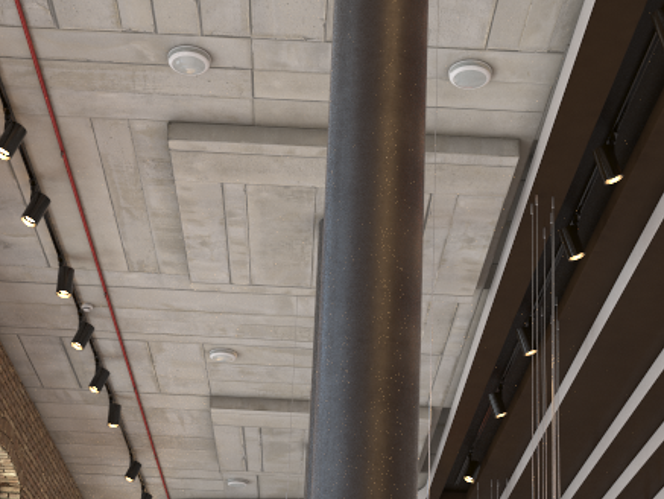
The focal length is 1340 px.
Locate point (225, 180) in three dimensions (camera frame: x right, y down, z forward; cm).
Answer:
(-74, -47, 954)

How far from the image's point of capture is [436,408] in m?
14.0

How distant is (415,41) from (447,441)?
31.3ft

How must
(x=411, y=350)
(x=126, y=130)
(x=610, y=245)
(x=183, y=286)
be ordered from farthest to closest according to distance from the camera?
1. (x=183, y=286)
2. (x=610, y=245)
3. (x=126, y=130)
4. (x=411, y=350)

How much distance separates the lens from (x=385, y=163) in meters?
5.03

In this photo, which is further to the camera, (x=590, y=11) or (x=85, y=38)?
(x=85, y=38)

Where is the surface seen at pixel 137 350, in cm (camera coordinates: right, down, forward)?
(-187, 97, 1287)

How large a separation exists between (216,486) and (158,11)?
9.96 metres

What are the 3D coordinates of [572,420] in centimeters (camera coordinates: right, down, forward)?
(235, 167, 1308)

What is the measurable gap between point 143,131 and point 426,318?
12.0ft

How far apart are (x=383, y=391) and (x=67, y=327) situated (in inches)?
323

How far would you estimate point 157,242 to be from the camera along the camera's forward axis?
35.3ft

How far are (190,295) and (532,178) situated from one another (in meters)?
3.61

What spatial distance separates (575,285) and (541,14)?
3282 millimetres

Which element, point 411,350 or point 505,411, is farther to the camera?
point 505,411

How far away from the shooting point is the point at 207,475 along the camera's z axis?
653 inches

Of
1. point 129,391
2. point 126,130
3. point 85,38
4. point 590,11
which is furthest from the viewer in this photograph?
point 129,391

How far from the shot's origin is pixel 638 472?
1332cm

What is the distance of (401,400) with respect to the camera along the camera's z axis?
466 centimetres

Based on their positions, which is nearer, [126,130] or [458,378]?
[126,130]

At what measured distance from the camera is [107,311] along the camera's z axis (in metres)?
12.0

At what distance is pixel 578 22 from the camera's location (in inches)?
314

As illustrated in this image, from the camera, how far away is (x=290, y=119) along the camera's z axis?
907cm
